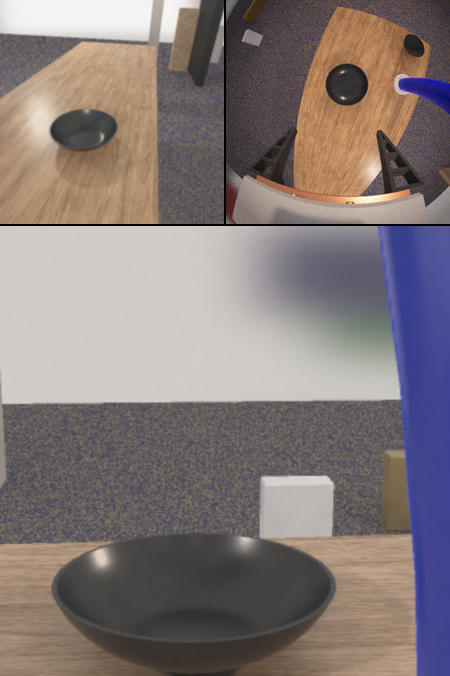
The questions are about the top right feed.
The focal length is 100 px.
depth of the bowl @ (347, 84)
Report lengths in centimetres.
In this image, the depth of the bowl @ (347, 84) is roughly 40.9 cm.
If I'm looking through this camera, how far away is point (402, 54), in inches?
From the lens, point (402, 54) is about 13.6 in away.
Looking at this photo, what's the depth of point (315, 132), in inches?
The z-distance from the camera to point (315, 132) is 19.1 in.
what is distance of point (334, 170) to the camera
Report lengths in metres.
In camera coordinates, point (334, 170) has a depth of 0.537 m.
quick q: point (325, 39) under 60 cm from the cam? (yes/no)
yes
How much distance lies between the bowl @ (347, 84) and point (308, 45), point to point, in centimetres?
A straight line from the bowl @ (347, 84) to point (308, 45) would be 95.8 cm long.
